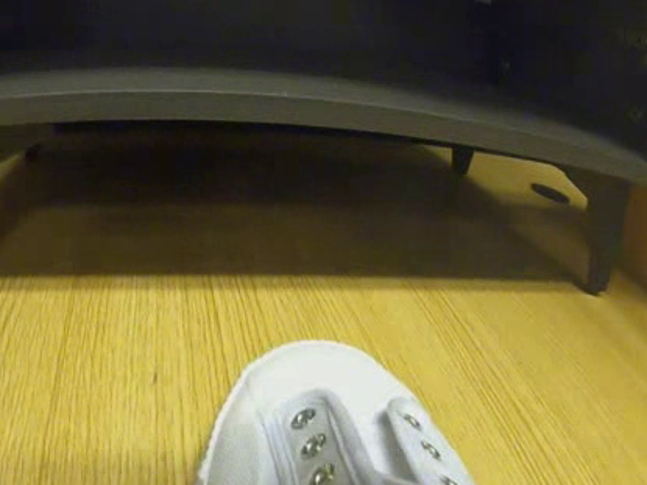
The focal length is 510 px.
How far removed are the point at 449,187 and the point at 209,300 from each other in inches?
13.06

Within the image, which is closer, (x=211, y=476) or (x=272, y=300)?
(x=211, y=476)

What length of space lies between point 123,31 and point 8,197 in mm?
215

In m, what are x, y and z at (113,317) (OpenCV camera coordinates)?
(-0.114, 0.045, 0.250)

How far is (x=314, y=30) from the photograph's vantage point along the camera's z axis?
1.555 feet

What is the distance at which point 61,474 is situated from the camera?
156mm

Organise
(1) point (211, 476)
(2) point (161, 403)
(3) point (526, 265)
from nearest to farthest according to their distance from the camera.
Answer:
(1) point (211, 476)
(2) point (161, 403)
(3) point (526, 265)

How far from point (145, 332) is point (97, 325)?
2.8cm

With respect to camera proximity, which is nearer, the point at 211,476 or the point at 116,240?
the point at 211,476

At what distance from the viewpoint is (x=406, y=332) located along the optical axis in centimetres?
28.6

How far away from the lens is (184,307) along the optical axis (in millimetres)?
270

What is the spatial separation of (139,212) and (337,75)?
0.614ft

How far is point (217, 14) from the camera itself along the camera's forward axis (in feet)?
1.44

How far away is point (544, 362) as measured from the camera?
28.5cm

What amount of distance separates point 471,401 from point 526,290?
0.15m

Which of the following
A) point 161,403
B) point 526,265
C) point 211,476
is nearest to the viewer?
point 211,476

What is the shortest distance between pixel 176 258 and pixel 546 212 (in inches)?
16.12

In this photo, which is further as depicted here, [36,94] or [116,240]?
[116,240]

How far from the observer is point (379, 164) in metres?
0.55

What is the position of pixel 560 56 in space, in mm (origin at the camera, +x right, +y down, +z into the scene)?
(236, -205, 410)

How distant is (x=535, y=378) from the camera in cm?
27.1

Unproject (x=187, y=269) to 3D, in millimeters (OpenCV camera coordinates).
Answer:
(-85, 18, 306)

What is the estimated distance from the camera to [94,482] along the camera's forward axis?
15.7 cm
